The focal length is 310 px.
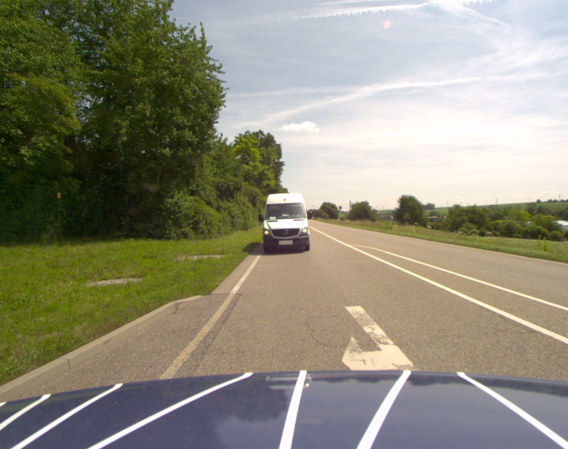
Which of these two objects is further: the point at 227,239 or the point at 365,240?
the point at 227,239

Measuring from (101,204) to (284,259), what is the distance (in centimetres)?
1172

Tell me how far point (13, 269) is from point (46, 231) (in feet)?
11.5

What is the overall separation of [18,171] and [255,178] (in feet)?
135

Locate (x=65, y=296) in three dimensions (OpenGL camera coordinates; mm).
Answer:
(-4641, -1527, -6954)

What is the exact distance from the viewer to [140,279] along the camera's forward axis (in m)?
9.20

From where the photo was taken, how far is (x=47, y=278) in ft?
26.7

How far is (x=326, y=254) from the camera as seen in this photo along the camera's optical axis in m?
12.5

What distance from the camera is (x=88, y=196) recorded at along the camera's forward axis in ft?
53.4

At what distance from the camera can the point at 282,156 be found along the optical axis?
67194 mm

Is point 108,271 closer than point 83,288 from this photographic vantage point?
No

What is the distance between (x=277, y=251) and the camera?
1247 centimetres

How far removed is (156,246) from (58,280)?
624cm

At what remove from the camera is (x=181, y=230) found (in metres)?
16.6

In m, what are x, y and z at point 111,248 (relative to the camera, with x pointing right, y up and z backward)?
(-6.53, -0.91, -12.24)

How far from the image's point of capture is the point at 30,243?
13.4 metres

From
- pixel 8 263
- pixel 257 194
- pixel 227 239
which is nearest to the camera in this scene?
pixel 8 263

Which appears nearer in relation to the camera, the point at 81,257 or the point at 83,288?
the point at 83,288

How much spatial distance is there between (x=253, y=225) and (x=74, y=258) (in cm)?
2526

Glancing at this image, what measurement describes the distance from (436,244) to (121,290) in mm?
13989

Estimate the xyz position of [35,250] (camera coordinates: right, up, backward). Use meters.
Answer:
(-8.48, -0.88, -11.21)

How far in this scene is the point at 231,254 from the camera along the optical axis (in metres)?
13.2

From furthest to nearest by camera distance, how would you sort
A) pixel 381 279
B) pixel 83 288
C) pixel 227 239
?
pixel 227 239, pixel 83 288, pixel 381 279
